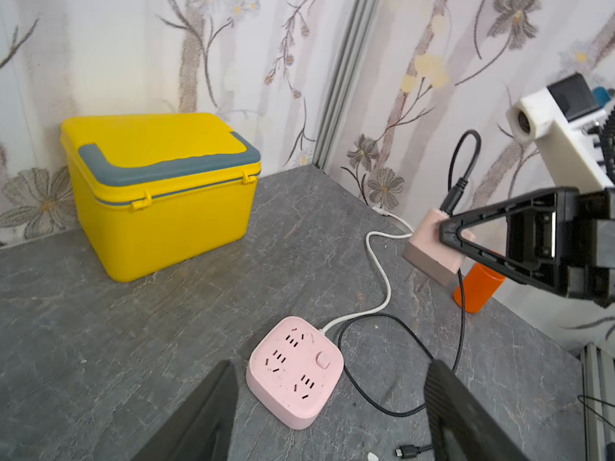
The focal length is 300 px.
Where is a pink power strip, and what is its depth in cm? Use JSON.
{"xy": [297, 360], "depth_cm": 36.0}
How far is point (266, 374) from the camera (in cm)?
33.5
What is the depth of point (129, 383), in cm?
31.3
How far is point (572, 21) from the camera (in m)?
0.527
